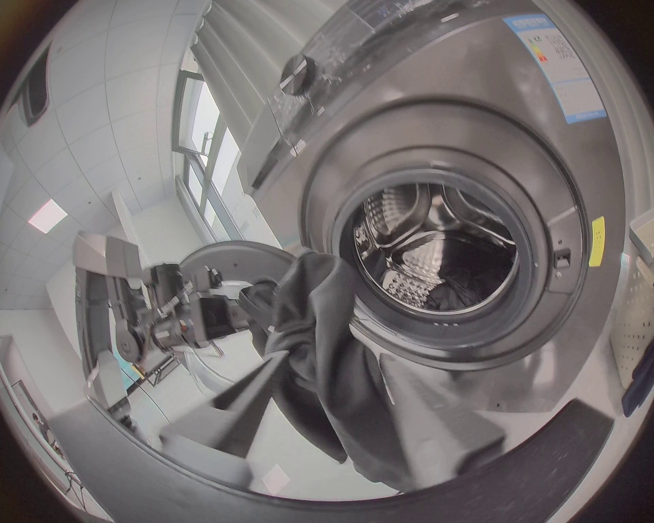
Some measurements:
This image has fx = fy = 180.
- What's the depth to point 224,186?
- approximately 2086 millimeters
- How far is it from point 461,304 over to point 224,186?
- approximately 2676 millimeters
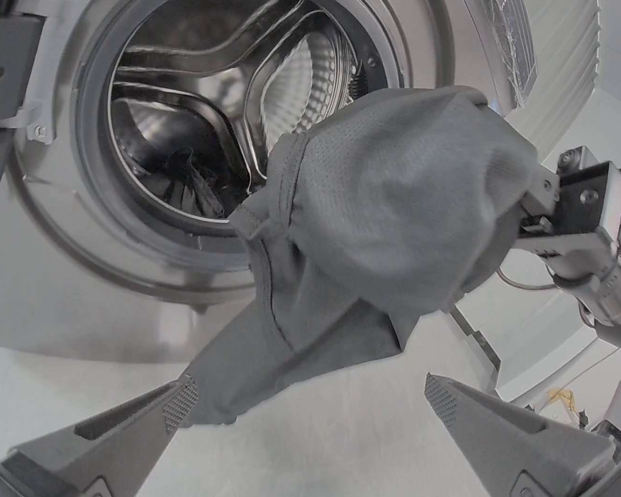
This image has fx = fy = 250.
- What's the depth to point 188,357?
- approximately 418 millimeters
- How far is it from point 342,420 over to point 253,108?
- approximately 762 millimeters
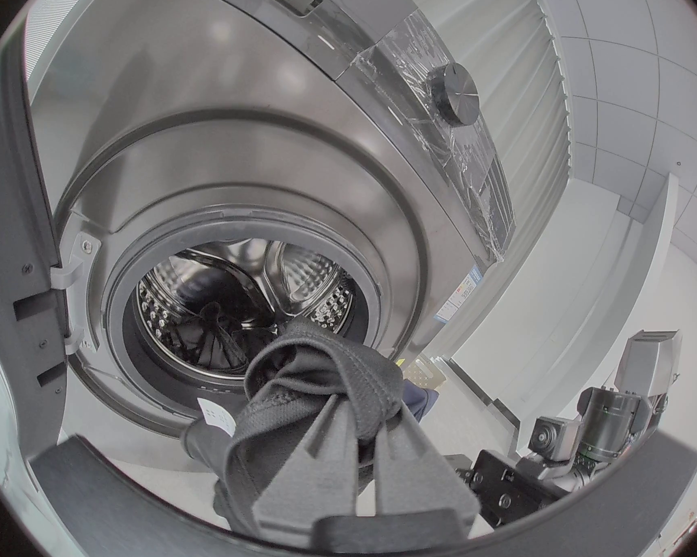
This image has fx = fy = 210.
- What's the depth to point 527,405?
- approximately 1570 millimeters
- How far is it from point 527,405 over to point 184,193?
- approximately 2840 millimeters
